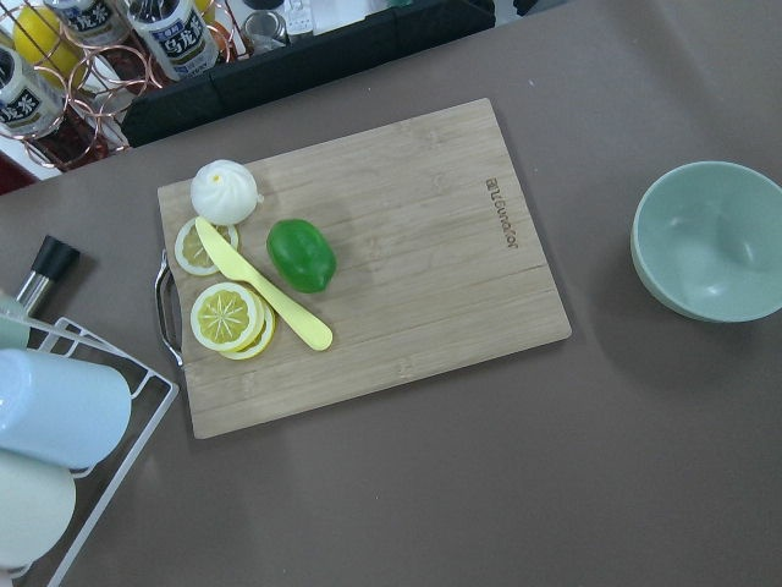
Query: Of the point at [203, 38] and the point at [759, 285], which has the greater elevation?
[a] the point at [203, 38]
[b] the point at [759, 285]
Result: [a]
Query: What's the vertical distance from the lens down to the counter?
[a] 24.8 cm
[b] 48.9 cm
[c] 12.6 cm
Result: [b]
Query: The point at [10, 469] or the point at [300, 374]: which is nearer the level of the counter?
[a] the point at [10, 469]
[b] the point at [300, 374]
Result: [b]
